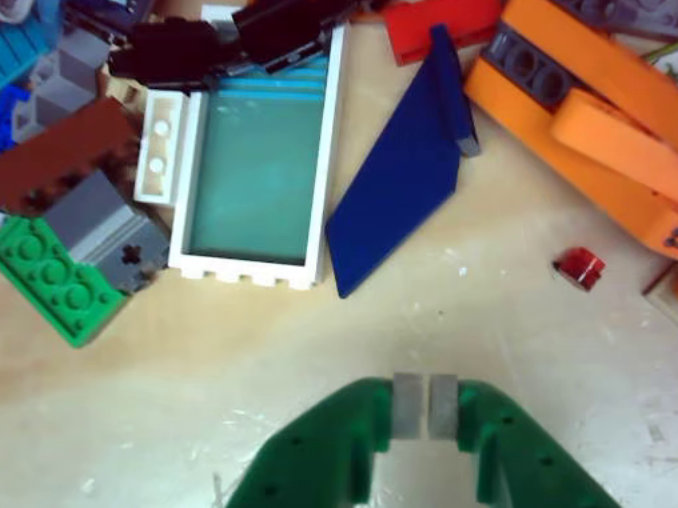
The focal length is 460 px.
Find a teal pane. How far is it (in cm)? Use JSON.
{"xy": [258, 160], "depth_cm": 11.7}
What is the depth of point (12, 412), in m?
0.12
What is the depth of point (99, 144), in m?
0.11
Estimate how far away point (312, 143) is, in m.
0.12
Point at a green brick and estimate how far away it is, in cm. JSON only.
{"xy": [67, 291], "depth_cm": 11.8}
